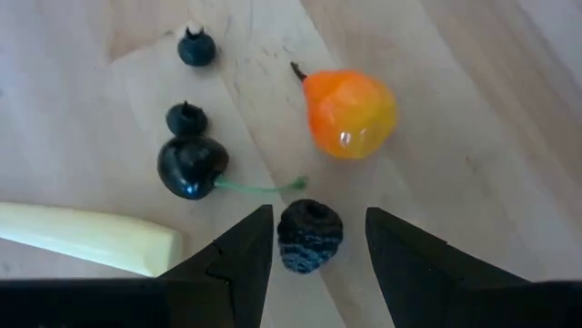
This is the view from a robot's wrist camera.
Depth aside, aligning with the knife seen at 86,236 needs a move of 90 mm left and 9 mm down.
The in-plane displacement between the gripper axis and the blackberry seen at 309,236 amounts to 5 mm left and 1 mm down.
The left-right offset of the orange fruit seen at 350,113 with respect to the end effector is 8 mm right.
